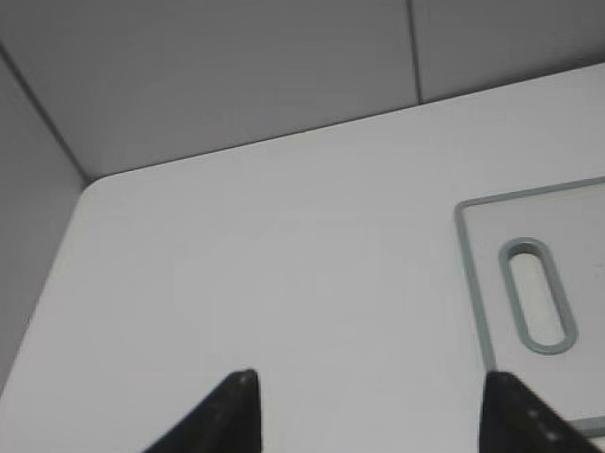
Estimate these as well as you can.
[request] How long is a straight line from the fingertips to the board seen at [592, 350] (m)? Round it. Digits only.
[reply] 0.33
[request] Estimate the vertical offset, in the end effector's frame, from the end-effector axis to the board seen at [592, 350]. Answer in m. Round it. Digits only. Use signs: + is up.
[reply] -0.13
